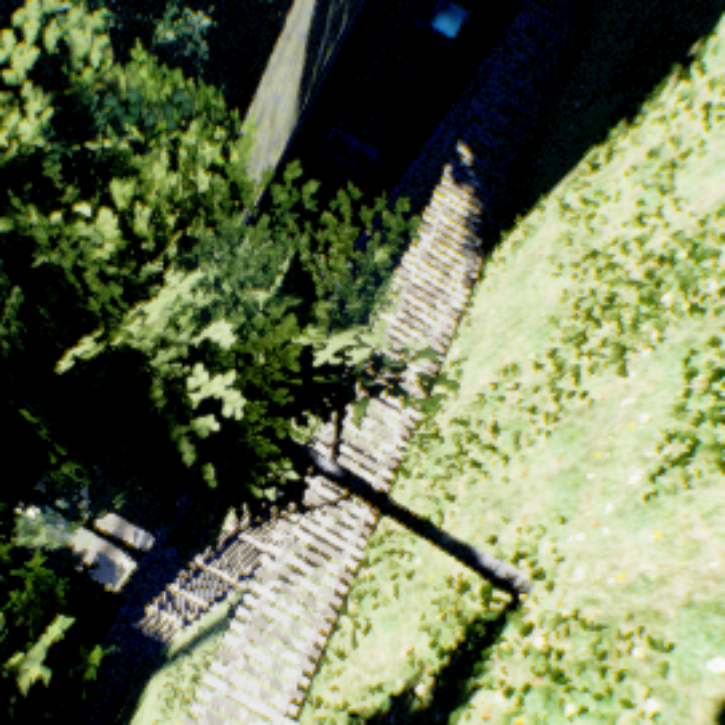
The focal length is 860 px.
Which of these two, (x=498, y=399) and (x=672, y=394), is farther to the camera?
(x=498, y=399)

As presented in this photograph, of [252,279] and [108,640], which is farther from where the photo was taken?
[108,640]

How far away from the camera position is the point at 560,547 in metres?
7.16

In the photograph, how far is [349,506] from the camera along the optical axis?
1202 centimetres

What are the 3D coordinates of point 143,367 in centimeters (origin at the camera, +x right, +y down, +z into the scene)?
(-138, 4, 520)

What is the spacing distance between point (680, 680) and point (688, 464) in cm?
160

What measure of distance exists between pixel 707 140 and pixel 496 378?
136 inches

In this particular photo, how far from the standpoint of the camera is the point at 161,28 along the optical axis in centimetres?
3313

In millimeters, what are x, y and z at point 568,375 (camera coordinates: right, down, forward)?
(2017, 176, 9120)

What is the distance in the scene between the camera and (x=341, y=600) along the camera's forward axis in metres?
11.3

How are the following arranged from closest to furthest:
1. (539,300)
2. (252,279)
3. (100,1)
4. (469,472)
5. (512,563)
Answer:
(252,279) → (512,563) → (469,472) → (539,300) → (100,1)

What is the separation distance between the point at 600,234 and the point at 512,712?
6.30 metres

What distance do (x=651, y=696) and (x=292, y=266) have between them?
25.4 meters

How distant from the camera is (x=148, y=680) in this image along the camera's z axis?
24.7 metres

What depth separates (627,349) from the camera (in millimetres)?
8246

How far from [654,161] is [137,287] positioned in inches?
278

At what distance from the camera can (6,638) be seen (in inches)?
919

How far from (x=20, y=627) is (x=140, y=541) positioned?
5036 cm

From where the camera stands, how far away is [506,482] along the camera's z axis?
8891 millimetres

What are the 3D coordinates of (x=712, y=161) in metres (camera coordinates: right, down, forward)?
(3.27, -1.87, 9.03)

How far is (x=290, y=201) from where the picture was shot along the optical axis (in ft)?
24.6

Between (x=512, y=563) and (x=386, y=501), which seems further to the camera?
(x=512, y=563)

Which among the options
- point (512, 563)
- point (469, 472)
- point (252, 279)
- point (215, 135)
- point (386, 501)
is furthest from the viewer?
point (215, 135)
